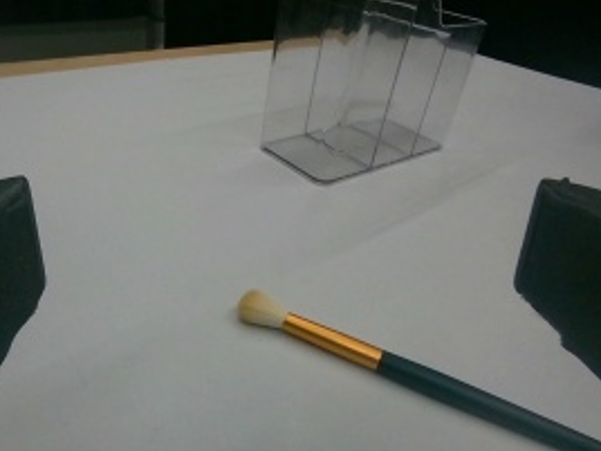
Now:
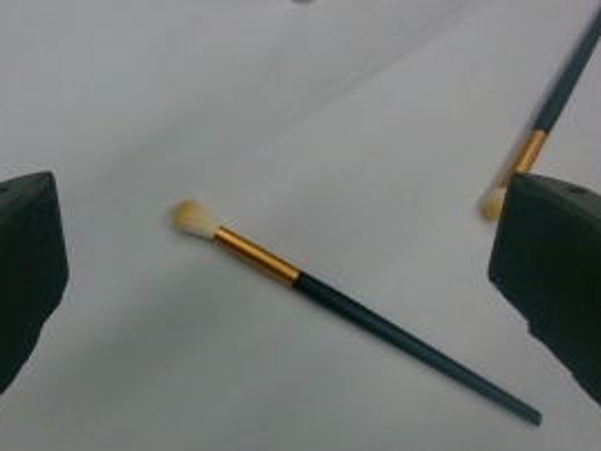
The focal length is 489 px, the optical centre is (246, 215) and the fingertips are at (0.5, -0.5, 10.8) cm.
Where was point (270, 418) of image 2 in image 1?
out of view
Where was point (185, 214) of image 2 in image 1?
[249, 302]
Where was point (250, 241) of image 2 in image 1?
[322, 325]
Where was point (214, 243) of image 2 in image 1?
[283, 332]
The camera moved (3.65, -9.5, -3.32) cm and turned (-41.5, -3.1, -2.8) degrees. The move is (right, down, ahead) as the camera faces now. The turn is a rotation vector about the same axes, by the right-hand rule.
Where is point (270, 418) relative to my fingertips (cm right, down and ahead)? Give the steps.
In image 1: out of view, so can't triangulate
Depth ≈ 17.9 cm
Right of the camera = (x − centre x) × depth ÷ focal length = (270 − 246) × 17.9 ÷ 489 = 0.9 cm
Down from the camera = (y − centre y) × depth ÷ focal length = (418 − 215) × 17.9 ÷ 489 = 7.4 cm
From the fingertips = (right, down, depth) − fingertips = (0.9, 7.4, 17.9) − (0.5, -0.5, 10.8) = (0.4, 7.9, 7.1) cm
If I closed now, would that point be between the fingertips? no
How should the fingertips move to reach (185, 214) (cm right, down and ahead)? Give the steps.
In image 1: (249, 302)
Lens distortion: small
Corrected for the turn = (249, 302) rotated by (41.5, 3.1, 2.8) degrees = (284, -83)
Parallax in y = -83 − 214 = -297 px
Pixels from centre = -83 − 215 = -298 px
Depth = (focal length × move down − pixels from centre × move ahead) ÷ parallax = (489 × (-9.5) − (-298) × (-3.32)) ÷ (-297) = (-4645.5 − 989.36) ÷ (-297) = -5634.86 ÷ (-297) = 19.0 cm
Right of the camera = (x − centre x) × depth ÷ focal length = (185 − 246) × 19.0 ÷ 489 = -2.4 cm
Down from the camera = (y − centre y) × depth ÷ focal length = (214 − 215) × 19.0 ÷ 489 = 0.0 cm
From the fingertips = (right, down, depth) − fingertips = (-2.4, 0.0, 19.0) − (0.5, -0.5, 10.8) = (-2.9, 0.5, 8.2) cm
If I closed now, would that point be between the fingertips? no
